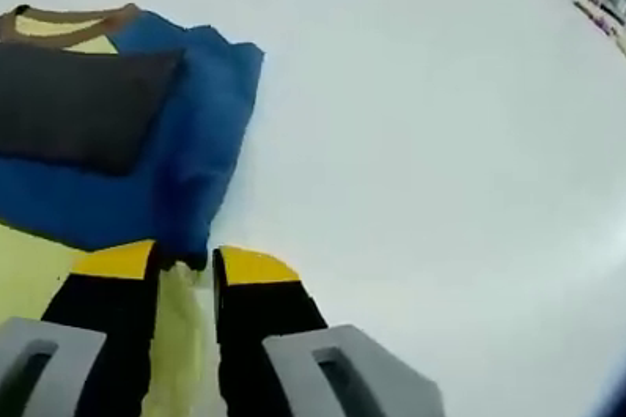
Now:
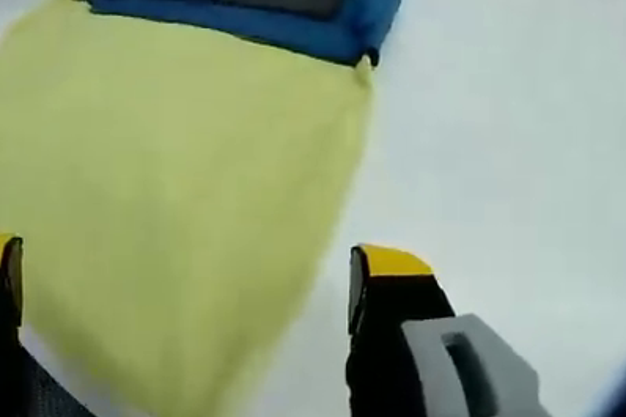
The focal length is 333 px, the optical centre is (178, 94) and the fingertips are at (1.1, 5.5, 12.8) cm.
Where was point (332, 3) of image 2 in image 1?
[136, 127]
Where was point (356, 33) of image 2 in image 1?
[172, 198]
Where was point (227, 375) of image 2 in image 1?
out of view
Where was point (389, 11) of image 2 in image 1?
[234, 137]
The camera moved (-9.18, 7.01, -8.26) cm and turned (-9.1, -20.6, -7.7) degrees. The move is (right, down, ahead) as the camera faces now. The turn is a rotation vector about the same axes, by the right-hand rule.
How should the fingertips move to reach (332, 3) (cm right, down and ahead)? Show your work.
Same point in image 1: (136, 127)
Lens distortion: too large to triangulate
Depth by eye ≈ 25.0 cm
Right of the camera ≈ 12.9 cm
Down from the camera ≈ -7.6 cm
From the fingertips = (right, down, depth) − fingertips = (12.9, -7.6, 25.0) − (1.1, 5.5, 12.8) = (11.8, -13.1, 12.2) cm
Between the fingers? no
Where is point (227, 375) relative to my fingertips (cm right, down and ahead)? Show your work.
Same point in image 1: out of view, so can't triangulate
Depth by eye ≈ 10.6 cm
Right of the camera ≈ 2.2 cm
Down from the camera ≈ 12.3 cm
From the fingertips = (right, down, depth) − fingertips = (2.2, 12.3, 10.6) − (1.1, 5.5, 12.8) = (1.1, 6.8, -2.2) cm
Between the fingers? no
